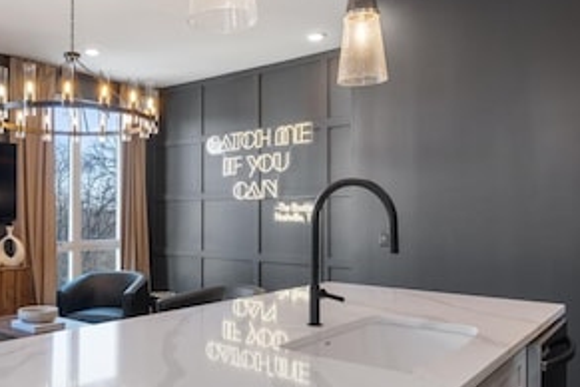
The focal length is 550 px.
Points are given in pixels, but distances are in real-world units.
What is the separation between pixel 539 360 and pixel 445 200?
1.91 meters

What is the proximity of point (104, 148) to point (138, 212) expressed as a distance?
869mm

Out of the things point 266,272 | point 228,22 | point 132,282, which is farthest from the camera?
point 266,272

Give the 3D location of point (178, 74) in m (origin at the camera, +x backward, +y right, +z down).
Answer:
(-6.25, -1.32, -1.36)

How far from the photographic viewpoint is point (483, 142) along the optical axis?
12.3 feet

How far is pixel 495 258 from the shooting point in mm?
3682

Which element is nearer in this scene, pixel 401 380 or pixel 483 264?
pixel 401 380

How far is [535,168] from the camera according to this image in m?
3.60

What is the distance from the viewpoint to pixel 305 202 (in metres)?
5.63

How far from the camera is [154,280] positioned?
6780mm

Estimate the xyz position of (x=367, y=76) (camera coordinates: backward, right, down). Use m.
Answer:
(-2.17, 0.27, -0.43)

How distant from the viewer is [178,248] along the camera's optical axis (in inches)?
261

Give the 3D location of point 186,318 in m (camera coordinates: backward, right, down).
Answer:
(-1.80, -0.35, 0.42)

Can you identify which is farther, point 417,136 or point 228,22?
point 417,136

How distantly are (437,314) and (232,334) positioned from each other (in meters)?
0.83

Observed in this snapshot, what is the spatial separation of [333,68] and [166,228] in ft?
9.21

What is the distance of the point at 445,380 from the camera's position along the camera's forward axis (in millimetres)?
1278

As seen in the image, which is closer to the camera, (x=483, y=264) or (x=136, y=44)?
(x=483, y=264)

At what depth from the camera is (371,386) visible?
120cm

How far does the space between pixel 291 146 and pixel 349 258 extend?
130cm

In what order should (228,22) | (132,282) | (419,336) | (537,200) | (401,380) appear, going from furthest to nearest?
(132,282) → (537,200) → (419,336) → (228,22) → (401,380)

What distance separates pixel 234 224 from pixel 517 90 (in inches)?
130

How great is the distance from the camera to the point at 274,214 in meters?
5.85
